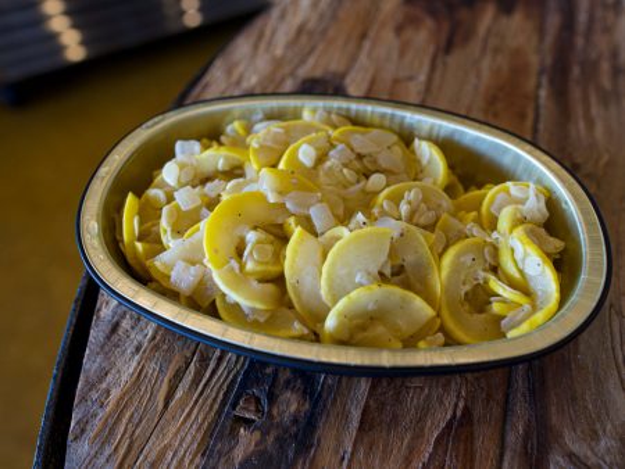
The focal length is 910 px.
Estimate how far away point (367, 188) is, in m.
0.375
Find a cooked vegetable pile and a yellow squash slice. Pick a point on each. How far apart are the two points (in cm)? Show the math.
Cooked vegetable pile: at (340, 239), depth ≈ 34.1 cm
Yellow squash slice: at (231, 240), depth ≈ 34.8 cm
Difference across the image ≈ 4.2 cm
Depth difference = 34.8 - 34.1 = 0.7 cm
Total distance = √(difference across the image² + depth difference²) = √(4.2² + 0.7²) = 4.3 cm
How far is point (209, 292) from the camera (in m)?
0.344
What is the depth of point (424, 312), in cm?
32.7
